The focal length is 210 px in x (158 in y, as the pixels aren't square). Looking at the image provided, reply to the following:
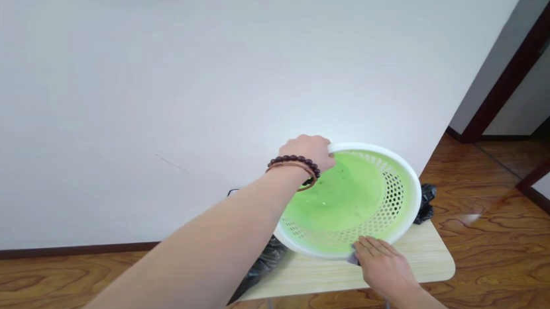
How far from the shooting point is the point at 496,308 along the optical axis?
47.1 centimetres

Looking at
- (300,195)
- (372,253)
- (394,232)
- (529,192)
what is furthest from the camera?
(529,192)

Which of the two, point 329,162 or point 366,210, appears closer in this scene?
point 329,162

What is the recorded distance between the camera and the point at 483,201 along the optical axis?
98.6 cm

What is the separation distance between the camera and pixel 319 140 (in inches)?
11.92

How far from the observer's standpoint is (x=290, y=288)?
38.5 cm

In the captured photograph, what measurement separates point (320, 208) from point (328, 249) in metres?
0.170

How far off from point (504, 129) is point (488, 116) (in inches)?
10.79

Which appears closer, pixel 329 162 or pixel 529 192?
pixel 329 162

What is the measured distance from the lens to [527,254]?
0.616 meters

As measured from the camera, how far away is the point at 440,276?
0.330 meters

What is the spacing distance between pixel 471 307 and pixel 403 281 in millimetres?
819

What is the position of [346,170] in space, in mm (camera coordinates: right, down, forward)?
(208, 57, 608)

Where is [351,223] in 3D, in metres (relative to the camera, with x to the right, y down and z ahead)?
(0.172, 0.214, 0.449)

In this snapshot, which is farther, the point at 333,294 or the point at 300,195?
the point at 333,294

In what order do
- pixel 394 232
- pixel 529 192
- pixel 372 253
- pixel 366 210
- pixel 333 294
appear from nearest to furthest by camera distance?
pixel 372 253 < pixel 394 232 < pixel 366 210 < pixel 333 294 < pixel 529 192

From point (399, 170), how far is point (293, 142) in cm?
20.3

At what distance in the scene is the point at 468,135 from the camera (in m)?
1.642

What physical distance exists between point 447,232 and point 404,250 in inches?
28.45

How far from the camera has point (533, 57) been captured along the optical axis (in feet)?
3.542

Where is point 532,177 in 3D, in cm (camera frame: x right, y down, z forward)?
(163.4, 15.0, 92.2)

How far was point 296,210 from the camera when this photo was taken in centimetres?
54.0

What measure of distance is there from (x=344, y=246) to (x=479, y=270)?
90.7 cm
